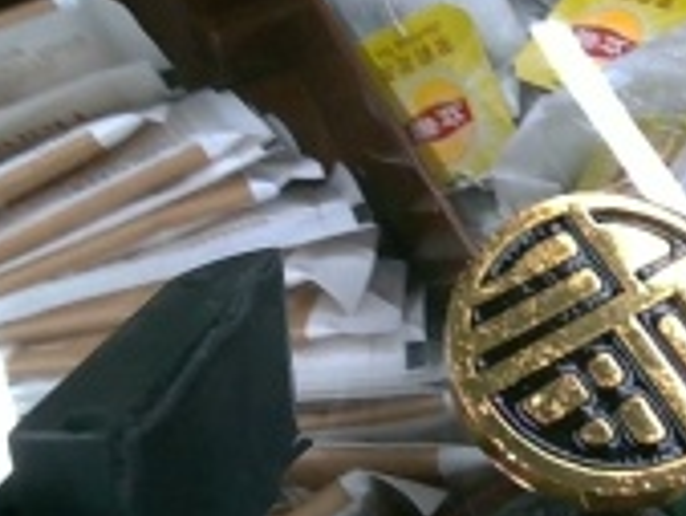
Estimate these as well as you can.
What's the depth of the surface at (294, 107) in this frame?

7 inches.

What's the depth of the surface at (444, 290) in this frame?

5 inches.

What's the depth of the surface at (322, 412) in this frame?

5 inches.

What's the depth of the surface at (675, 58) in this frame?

5 inches.

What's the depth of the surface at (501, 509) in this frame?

4 inches.

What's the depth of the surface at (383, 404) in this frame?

5 inches.

